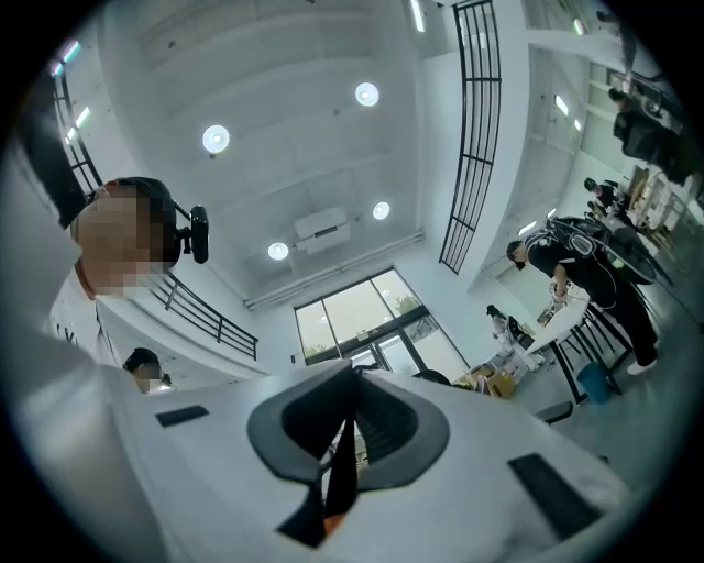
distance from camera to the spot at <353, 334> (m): 4.38
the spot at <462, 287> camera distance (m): 4.23
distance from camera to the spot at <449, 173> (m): 3.18
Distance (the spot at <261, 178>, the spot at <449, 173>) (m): 4.70
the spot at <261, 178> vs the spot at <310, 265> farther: spot at <310, 265>
